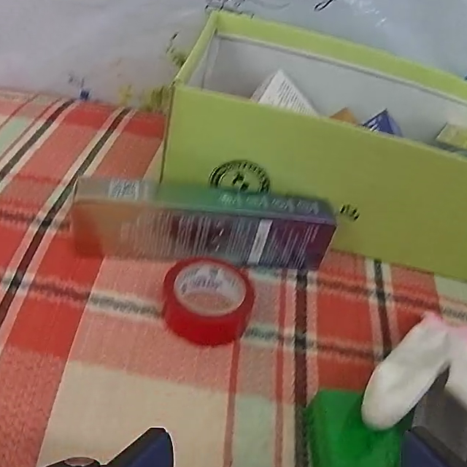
### the red tape roll @ <206, 293>, width
~4.5 cm

### Say which is nearer to the lens: the green box @ <417, 204> or the red tape roll @ <206, 293>.
the red tape roll

